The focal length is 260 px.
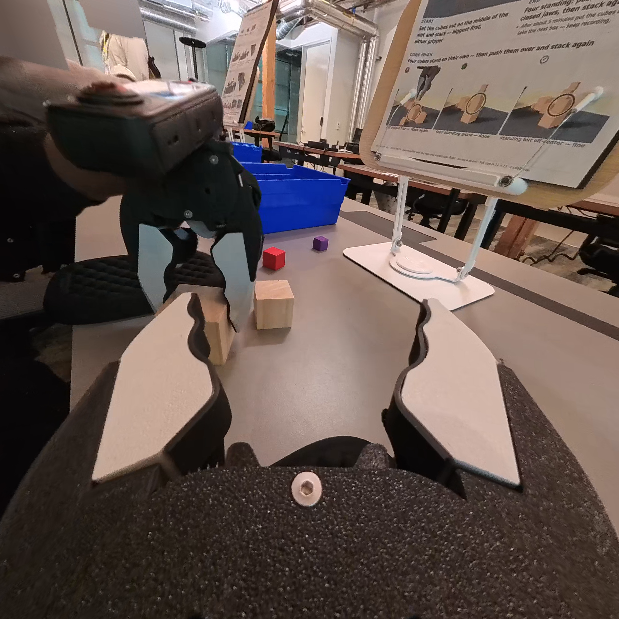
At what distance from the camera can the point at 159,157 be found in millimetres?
110

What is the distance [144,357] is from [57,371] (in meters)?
1.308

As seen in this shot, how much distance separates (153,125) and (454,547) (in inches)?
6.07

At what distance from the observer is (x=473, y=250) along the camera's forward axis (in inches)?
15.23

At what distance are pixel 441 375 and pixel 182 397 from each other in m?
0.075

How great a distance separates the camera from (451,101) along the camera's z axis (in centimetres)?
33.6

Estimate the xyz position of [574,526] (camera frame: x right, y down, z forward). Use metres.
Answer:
(0.049, 0.040, 0.048)

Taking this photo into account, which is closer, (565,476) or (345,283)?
(565,476)

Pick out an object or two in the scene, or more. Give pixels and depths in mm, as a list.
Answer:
- black padded mat [100,288]: 279 mm
- smaller wooden cube [274,304]: 266 mm
- red cube [274,258]: 388 mm
- large cube [217,329]: 211 mm
- table [335,368]: 246 mm
- small purple cube [320,243]: 478 mm

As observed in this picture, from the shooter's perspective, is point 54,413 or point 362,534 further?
point 54,413

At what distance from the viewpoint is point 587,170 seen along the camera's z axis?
246 millimetres

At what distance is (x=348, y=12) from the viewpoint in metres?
4.163

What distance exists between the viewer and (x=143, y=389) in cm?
7.3

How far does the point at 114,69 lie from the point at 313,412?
7.684 ft

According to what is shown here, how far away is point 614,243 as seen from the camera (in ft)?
5.314

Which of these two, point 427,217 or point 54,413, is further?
point 427,217

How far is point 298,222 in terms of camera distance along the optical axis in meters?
0.562

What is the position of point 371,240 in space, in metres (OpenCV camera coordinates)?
(0.136, -0.153, 0.571)
